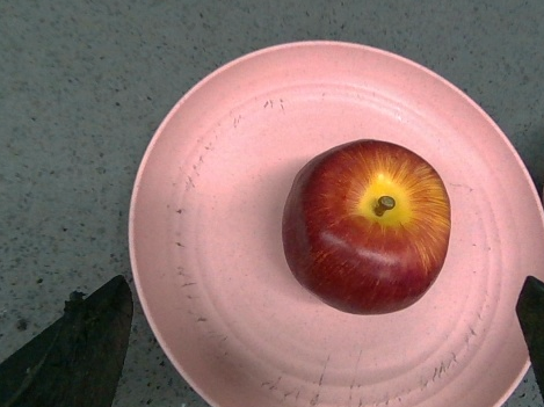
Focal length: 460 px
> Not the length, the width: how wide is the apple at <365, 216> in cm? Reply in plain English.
The apple at <365, 216> is roughly 7.1 centimeters across.
